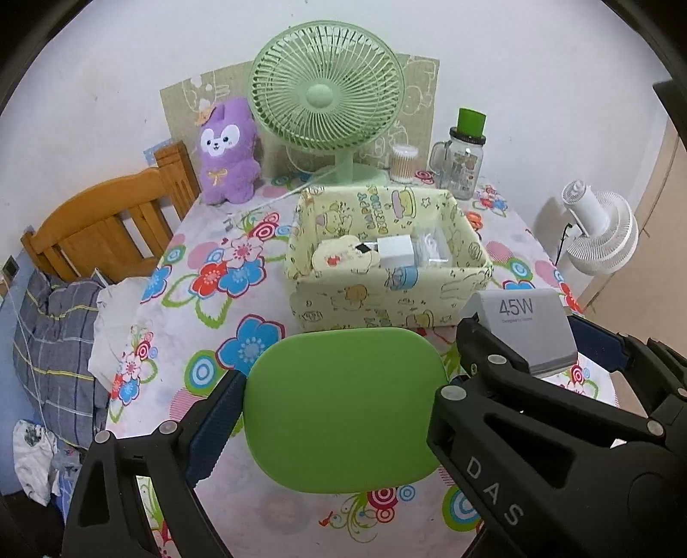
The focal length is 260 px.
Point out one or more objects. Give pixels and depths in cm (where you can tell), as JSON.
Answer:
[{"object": "white cube", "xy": [395, 251], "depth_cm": 32.6}, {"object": "yellow cartoon-print fabric box", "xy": [387, 296], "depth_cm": 23.5}, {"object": "green desk fan", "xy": [326, 103], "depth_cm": 26.5}, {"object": "purple plush", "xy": [228, 150], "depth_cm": 40.2}, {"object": "wooden chair", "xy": [107, 223]}, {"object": "green lid", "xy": [472, 123], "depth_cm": 35.1}]

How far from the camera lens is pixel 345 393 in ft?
0.338

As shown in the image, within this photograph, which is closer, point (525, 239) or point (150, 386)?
point (150, 386)

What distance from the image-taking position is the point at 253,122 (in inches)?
15.85

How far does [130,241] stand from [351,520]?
87.8 centimetres

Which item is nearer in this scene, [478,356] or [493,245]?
[478,356]

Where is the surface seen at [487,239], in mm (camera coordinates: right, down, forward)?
(241, -104, 397)

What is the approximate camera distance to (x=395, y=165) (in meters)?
0.486

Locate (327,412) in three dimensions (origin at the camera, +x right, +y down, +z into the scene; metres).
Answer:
(-0.008, 0.045, 0.100)

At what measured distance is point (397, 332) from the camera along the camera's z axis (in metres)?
0.115

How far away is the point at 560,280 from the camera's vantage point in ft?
1.122

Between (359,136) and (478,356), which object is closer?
(478,356)

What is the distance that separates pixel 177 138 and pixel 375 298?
580mm

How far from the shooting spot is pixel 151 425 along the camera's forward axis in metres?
0.217

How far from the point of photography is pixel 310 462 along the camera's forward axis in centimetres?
9.2

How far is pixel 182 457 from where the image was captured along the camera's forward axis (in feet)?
0.192

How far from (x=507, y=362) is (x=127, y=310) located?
0.570 m

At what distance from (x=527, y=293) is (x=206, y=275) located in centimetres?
38.9
